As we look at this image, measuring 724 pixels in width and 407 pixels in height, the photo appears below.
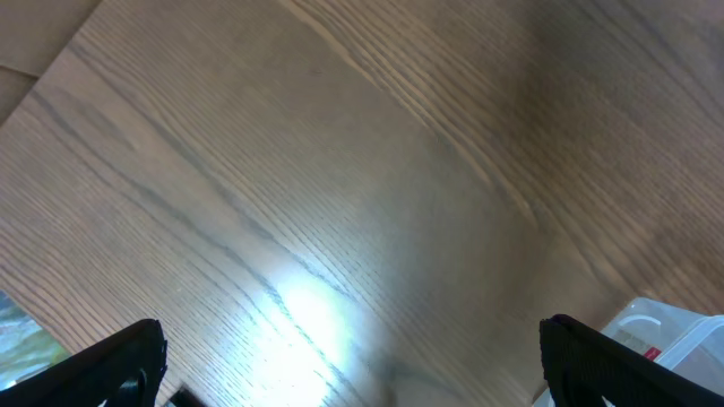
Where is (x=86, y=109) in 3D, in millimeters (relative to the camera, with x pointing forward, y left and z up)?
(408, 312, 106)

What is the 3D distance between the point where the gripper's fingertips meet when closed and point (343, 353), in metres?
0.321

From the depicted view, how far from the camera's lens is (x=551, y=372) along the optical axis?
0.092 meters

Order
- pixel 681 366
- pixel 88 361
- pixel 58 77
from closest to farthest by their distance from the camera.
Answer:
1. pixel 88 361
2. pixel 681 366
3. pixel 58 77

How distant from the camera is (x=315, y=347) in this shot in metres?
0.392

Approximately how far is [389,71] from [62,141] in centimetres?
37.4

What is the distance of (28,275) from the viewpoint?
16.37 inches

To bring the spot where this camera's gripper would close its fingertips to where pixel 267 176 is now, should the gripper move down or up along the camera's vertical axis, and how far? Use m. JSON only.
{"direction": "up", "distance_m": 0.062}

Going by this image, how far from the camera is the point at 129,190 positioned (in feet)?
1.330

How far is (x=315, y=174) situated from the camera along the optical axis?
0.390 metres

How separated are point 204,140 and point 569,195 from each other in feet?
1.273

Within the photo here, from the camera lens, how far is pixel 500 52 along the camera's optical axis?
14.75 inches

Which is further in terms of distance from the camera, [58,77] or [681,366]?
[58,77]

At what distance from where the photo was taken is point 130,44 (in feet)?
1.323

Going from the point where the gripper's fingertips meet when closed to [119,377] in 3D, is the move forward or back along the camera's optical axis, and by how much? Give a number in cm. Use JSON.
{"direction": "back", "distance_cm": 2.0}

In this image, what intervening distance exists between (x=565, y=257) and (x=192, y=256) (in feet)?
1.290

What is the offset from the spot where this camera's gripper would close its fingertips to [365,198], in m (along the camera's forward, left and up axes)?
(0.291, -0.002, 0.039)

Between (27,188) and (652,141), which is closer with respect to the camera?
(652,141)

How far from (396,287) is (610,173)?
24.6 centimetres

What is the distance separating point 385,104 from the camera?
1.258 feet

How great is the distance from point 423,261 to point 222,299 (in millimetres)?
221

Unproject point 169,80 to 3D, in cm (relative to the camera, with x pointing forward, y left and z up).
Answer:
(40.0, 21.5, 13.5)

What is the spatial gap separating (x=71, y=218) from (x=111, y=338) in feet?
1.424

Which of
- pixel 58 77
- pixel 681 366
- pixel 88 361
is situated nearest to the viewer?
pixel 88 361

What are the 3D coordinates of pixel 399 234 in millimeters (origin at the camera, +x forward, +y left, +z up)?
(384, -37, -32)

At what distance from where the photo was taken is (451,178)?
1.245 ft

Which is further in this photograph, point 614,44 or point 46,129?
point 46,129
